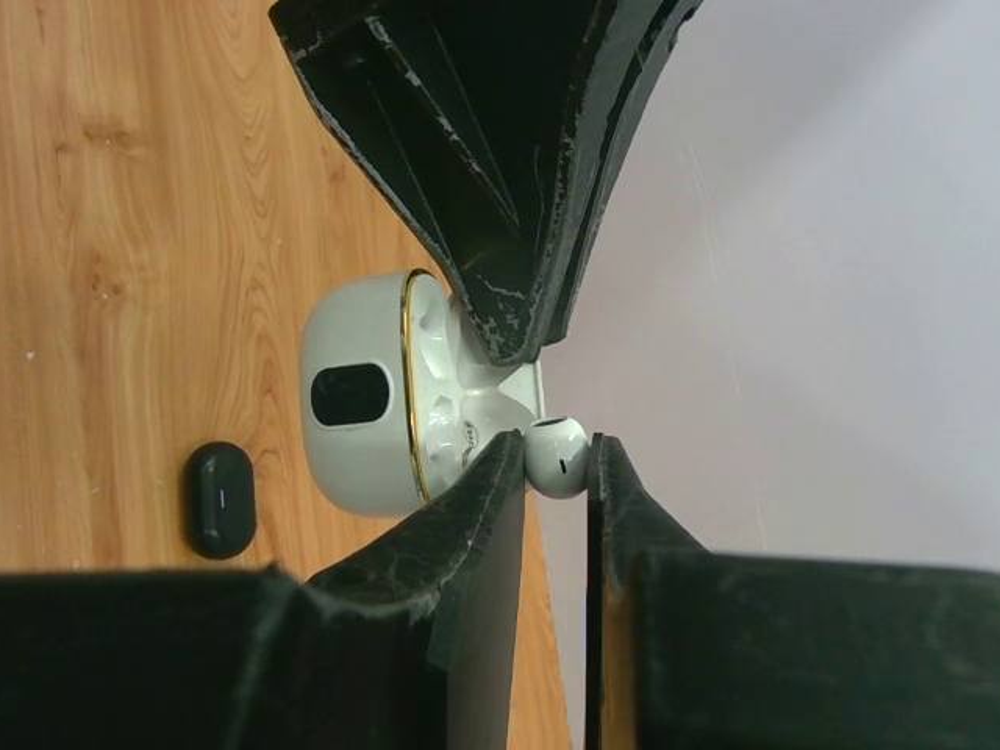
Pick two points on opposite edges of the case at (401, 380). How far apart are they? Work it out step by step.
Physical span ≈ 4.6 cm
Edges: (306, 455), (471, 326)
Span in pixels = sqrt((471 - 306)^2 + (455 - 326)^2) = 209 px
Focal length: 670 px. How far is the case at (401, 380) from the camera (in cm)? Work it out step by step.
Distance = focal length * physical span / span in pixels = 670 * 4.6 / 209 = 14.7 cm
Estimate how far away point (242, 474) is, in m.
0.392
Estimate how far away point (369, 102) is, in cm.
13.2
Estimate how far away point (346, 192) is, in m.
0.552
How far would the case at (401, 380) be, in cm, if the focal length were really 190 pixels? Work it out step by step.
Distance = focal length * physical span / span in pixels = 190 * 4.6 / 209 = 4.2 cm
